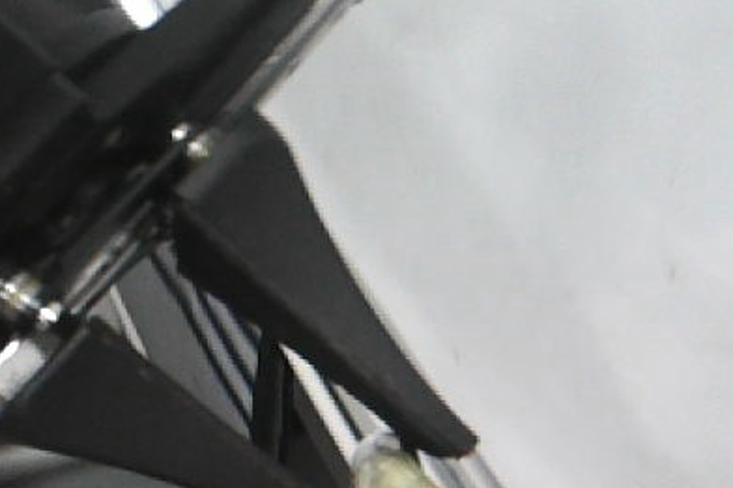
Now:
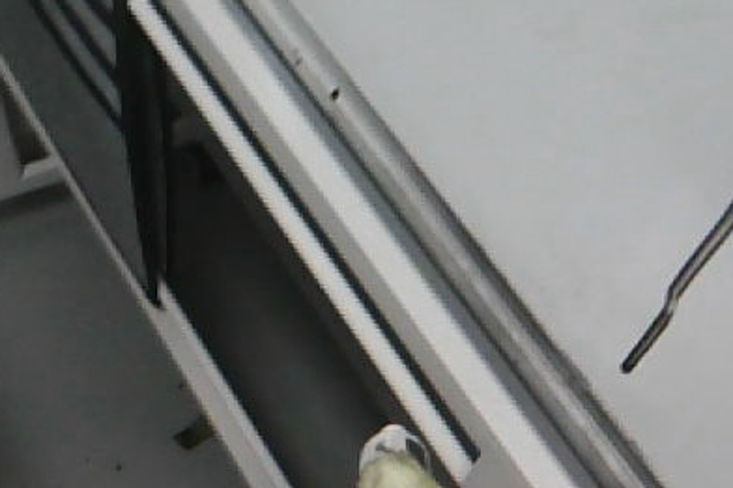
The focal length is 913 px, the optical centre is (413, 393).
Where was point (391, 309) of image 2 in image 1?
out of view
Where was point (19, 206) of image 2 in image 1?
hidden
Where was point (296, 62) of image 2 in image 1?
hidden
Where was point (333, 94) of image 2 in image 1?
hidden
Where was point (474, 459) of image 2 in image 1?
out of view
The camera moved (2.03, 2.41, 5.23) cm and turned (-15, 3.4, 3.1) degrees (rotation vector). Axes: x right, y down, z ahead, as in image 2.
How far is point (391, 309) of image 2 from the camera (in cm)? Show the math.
Same point in image 1: out of view, so can't triangulate
Estimated depth ≈ 33.3 cm
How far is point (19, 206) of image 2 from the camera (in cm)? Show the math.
Same point in image 1: hidden, so can't triangulate
Estimated depth ≈ 124.1 cm
